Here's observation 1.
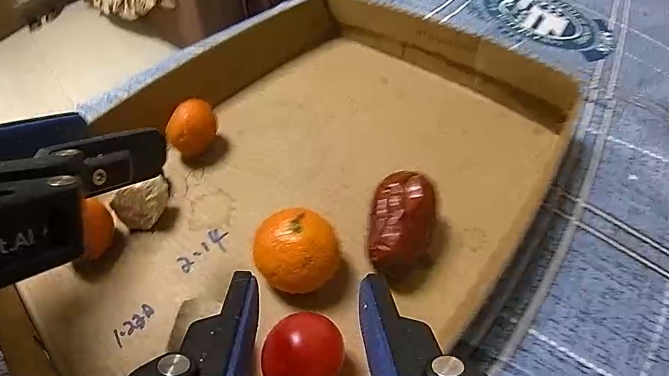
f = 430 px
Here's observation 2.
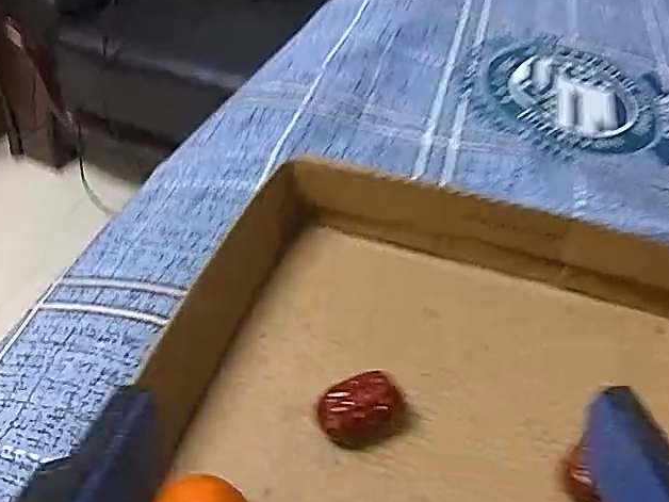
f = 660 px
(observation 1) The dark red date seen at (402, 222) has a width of 29 mm.
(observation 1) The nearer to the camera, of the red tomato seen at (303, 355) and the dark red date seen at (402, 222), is the red tomato.
